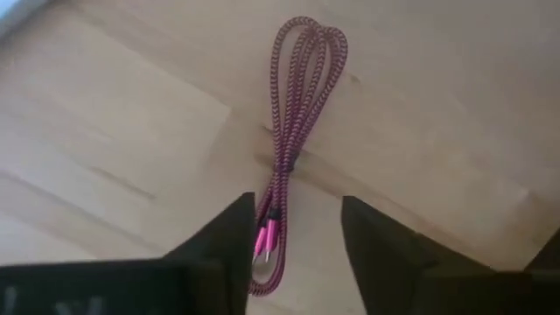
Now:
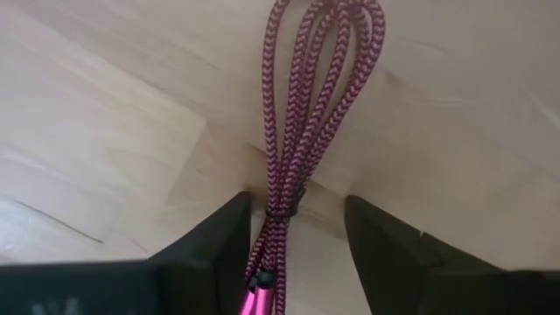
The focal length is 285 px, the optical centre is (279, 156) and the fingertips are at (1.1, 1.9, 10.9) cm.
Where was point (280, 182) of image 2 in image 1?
[282, 148]
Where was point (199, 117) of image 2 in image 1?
[226, 105]
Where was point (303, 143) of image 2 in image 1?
[297, 121]
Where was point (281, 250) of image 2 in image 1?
[283, 195]
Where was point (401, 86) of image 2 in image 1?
[360, 83]
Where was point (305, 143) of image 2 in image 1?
[299, 122]
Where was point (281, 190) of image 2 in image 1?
[283, 153]
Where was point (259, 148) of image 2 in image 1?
[267, 128]
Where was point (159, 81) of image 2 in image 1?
[194, 80]
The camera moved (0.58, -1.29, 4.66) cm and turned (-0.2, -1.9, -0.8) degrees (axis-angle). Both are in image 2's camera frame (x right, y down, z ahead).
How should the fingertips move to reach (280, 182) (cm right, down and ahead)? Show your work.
Same point in image 1: (282, 148)
Lens distortion: small
With the camera's turn undone = (282, 148) rotated by (0.2, 1.9, 0.8) degrees = (292, 147)
Parallax in y = 147 - 182 = -35 px
Pixels from centre = 147 - 156 = -9 px
Depth = (focal length × move down - pixels from centre × move ahead) / parallax = (285 × (-1.29) - (-9) × 4.66) / (-35) = (-367.65 - (-41.94)) / (-35) = -325.71 / (-35) = 9.3 cm
Right of the camera = (x - centre x) × depth / focal length = (280 - 279) × 9.3 / 285 = 0.0 cm
Down from the camera = (y - centre y) × depth / focal length = (182 - 156) × 9.3 / 285 = 0.8 cm
Offset = (right, down, depth) - fingertips = (0.0, 0.8, 9.3) - (1.1, 1.9, 10.9) = (-1.1, -1.1, -1.6) cm
Between the fingers? maybe
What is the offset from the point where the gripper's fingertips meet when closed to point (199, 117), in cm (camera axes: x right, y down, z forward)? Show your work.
Same point in image 1: (226, 105)
Lens distortion: small
With the camera's turn undone = (226, 105) rotated by (0.2, 1.9, 0.8) degrees = (236, 104)
Parallax in x = 236 - 199 = 37 px
Pixels from centre = 236 - 279 = -43 px
Depth = (focal length × move right - pixels from centre × move ahead) / parallax = (285 × 0.58 - (-43) × 4.66) / 37 = (165.3 - (-200.38)) / 37 = 365.68 / 37 = 9.9 cm
Right of the camera = (x - centre x) × depth / focal length = (199 - 279) × 9.9 / 285 = -2.8 cm
Down from the camera = (y - centre y) × depth / focal length = (117 - 156) × 9.9 / 285 = -1.4 cm
Offset = (right, down, depth) - fingertips = (-2.8, -1.4, 9.9) - (1.1, 1.9, 10.9) = (-3.9, -3.3, -1.0) cm
Between the fingers? no
